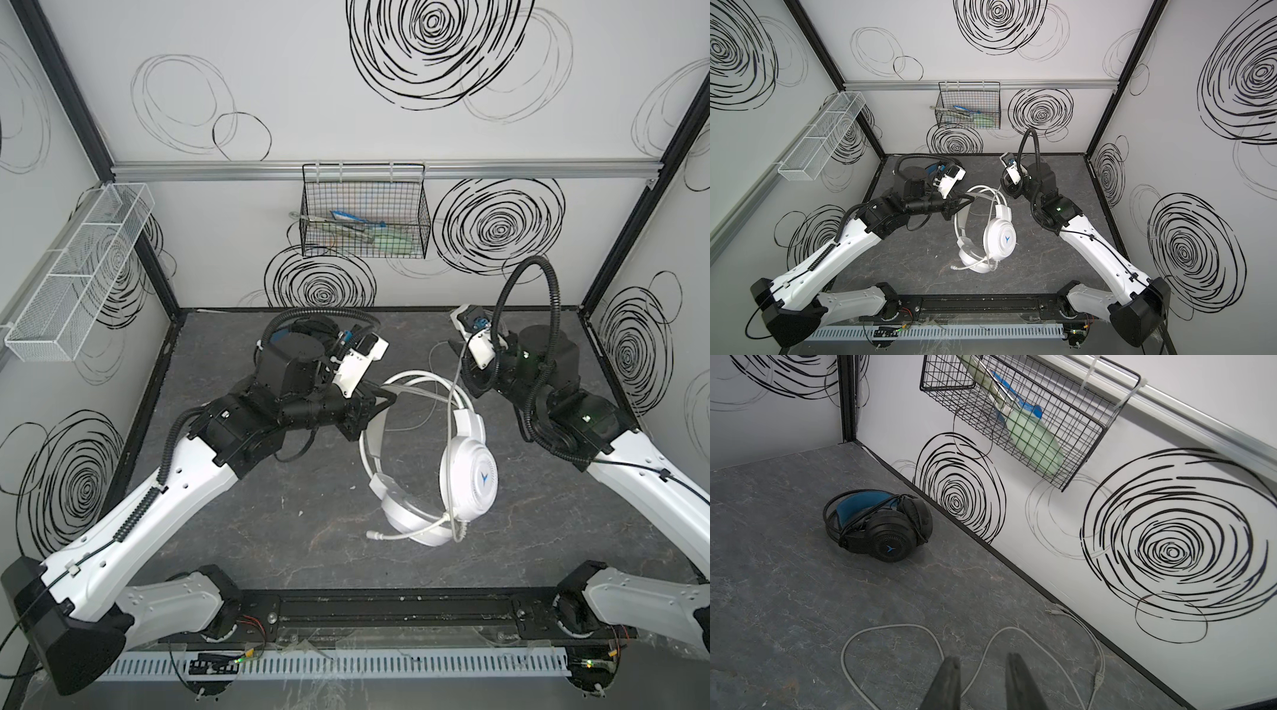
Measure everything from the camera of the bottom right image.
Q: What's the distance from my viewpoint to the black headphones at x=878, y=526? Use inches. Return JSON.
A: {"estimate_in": 16.8}
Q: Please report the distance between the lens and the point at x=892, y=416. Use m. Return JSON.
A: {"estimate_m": 0.671}
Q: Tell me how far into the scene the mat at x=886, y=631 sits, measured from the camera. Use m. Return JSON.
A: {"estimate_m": 0.401}
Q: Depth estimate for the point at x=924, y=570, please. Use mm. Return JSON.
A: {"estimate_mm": 507}
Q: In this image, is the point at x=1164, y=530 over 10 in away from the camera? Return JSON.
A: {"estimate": true}
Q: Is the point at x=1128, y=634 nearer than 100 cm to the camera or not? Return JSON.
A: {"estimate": true}
